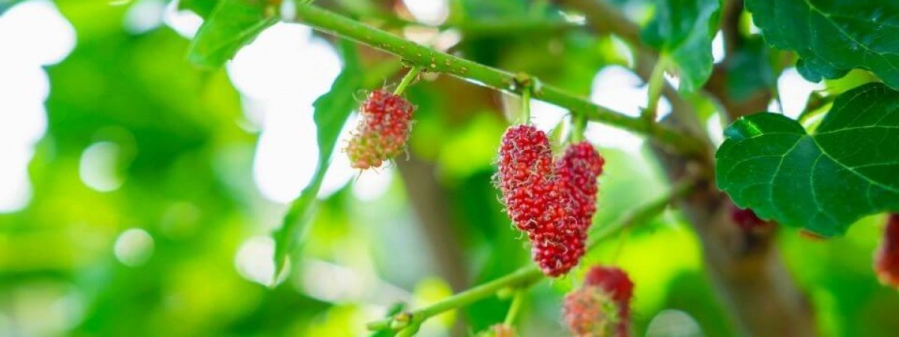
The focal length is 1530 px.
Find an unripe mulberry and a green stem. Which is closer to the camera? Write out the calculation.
Unripe mulberry: at (379, 129), depth: about 27.7 cm
Green stem: at (467, 296), depth: about 30.6 cm
Depths: 27.7 < 30.6
Closer to the camera: unripe mulberry
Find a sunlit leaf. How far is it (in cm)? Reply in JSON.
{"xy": [327, 143], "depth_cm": 34.1}
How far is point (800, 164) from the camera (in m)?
0.280
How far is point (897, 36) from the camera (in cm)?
27.6
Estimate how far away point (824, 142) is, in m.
0.283
